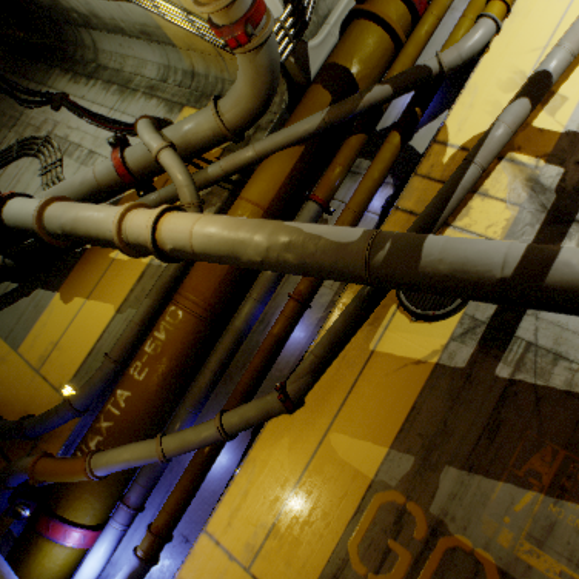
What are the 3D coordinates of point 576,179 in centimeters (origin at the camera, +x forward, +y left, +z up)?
(464, -291, 111)

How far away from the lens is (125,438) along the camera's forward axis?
19.8 feet

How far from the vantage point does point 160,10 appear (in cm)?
711

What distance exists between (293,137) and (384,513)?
4.45m

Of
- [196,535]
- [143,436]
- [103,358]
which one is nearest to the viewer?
[196,535]

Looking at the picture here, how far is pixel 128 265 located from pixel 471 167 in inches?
193

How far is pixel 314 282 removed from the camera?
19.1ft

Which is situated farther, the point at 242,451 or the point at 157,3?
the point at 157,3

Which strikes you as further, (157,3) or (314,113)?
(157,3)

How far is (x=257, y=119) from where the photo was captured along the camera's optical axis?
6.58 meters

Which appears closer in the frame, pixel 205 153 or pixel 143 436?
pixel 143 436

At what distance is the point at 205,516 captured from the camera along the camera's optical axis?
18.9 ft

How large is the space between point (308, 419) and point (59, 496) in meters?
3.10

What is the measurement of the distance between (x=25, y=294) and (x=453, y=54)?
23.2 ft

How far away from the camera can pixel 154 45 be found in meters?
8.62

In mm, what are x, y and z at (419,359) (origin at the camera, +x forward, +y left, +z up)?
(4753, -1313, -700)

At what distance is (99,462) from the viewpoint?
540cm

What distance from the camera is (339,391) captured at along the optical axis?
505cm

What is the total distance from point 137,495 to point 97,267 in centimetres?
339

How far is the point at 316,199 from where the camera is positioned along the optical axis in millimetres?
6202

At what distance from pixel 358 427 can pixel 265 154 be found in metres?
3.63

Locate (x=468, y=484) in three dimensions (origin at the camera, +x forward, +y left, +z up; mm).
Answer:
(4106, -1586, -1715)

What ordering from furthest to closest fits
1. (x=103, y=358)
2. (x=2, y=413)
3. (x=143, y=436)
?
(x=2, y=413), (x=103, y=358), (x=143, y=436)
